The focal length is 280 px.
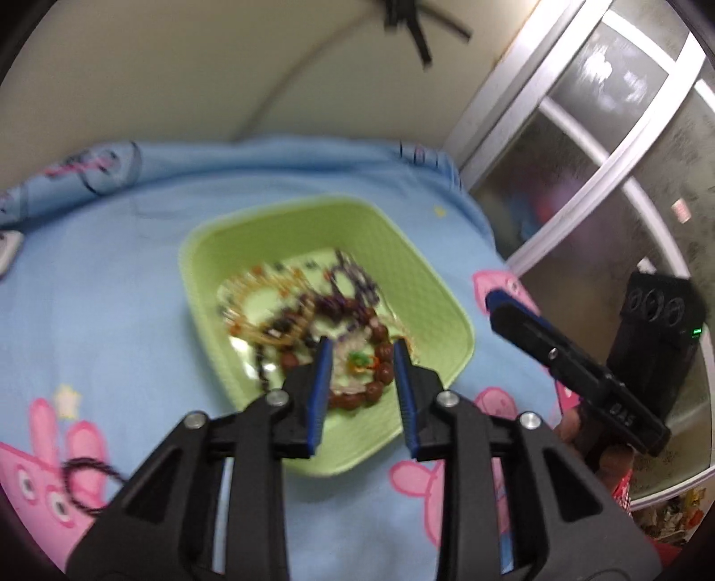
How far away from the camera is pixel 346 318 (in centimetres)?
21.1

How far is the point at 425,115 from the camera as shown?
385 millimetres

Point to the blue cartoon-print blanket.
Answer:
(103,285)

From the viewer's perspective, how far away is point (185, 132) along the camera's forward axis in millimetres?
214

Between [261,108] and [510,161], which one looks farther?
[510,161]

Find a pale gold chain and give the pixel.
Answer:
(250,290)

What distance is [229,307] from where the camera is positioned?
0.18 m

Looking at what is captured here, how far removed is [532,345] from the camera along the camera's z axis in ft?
0.39

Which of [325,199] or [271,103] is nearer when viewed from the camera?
[325,199]

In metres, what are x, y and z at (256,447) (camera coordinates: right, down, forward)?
(-0.026, 0.040, 0.056)

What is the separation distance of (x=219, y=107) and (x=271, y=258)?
179 mm

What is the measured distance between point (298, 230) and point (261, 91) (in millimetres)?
171

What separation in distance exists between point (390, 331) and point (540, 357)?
0.13 m

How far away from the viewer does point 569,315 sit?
39.8 centimetres

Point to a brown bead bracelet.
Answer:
(380, 358)

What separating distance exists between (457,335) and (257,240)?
0.556 ft

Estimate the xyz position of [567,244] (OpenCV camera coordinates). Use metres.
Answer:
(0.353, -0.069, 0.374)

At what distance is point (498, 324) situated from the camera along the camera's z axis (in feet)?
0.42

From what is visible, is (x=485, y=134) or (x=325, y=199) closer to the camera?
(x=325, y=199)

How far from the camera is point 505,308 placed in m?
0.13
